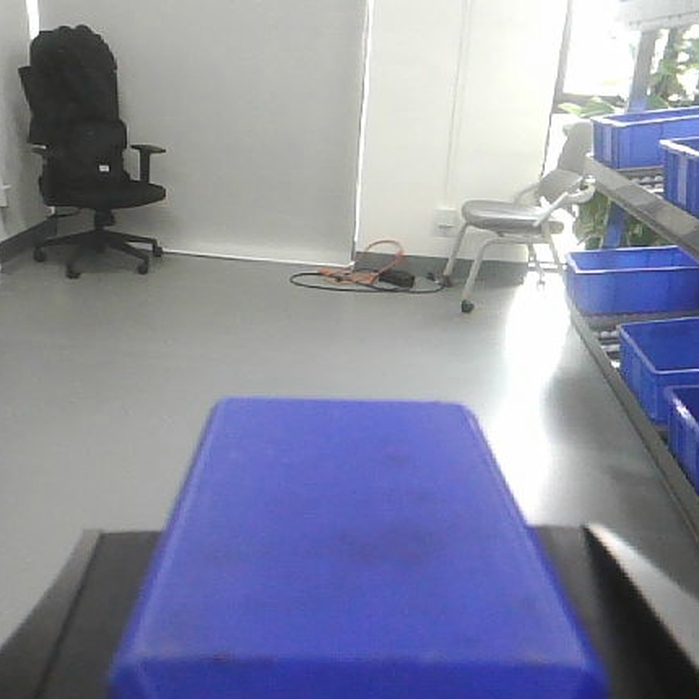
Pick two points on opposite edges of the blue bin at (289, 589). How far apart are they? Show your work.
Real span ≈ 3.9 cm
Edges: (142, 589), (560, 589)
Apparent span = 560 - 142 = 418 px
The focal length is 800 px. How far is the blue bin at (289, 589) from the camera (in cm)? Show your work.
Depth = focal length * real span / apparent span = 800 * 3.9 / 418 = 7.5 cm
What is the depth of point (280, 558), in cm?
7.9
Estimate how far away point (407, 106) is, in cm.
372.0
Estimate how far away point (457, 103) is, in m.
3.689
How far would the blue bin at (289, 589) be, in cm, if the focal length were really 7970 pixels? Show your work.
Depth = focal length * real span / apparent span = 7970 * 3.9 / 418 = 74.4 cm
